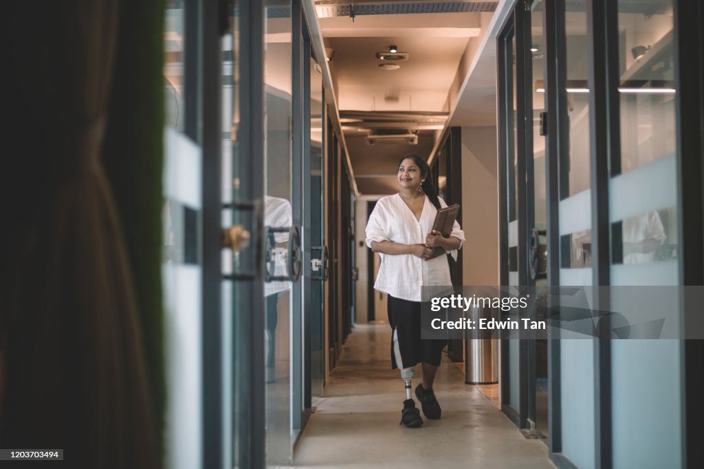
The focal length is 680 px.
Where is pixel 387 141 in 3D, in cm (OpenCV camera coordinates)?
(51, -133, 976)

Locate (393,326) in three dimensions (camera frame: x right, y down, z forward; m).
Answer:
(0.25, 0.54, 4.01)

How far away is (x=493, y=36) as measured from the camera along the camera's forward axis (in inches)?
179

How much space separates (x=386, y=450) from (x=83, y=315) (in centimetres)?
264

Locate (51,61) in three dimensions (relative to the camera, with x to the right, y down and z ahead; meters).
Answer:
(-0.46, -0.27, 1.05)

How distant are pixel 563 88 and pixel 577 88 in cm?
23

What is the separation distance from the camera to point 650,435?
220 centimetres

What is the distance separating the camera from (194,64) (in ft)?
4.66

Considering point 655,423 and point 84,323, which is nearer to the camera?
point 84,323

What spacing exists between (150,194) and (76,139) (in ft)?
0.54

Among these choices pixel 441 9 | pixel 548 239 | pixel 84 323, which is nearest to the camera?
pixel 84 323

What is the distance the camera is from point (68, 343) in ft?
3.44

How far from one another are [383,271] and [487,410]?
1202 mm

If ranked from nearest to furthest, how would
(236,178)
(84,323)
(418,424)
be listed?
1. (84,323)
2. (236,178)
3. (418,424)

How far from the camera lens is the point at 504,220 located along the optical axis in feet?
14.5

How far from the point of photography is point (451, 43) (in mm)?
7262

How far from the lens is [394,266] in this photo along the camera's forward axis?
3.99 metres

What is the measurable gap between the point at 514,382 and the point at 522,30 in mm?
2131

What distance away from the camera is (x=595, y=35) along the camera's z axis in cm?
257

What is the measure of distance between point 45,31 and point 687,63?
5.36 ft

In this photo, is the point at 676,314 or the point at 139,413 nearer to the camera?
the point at 139,413

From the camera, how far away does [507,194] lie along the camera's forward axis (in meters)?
4.39

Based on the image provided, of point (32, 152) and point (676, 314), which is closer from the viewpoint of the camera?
point (32, 152)
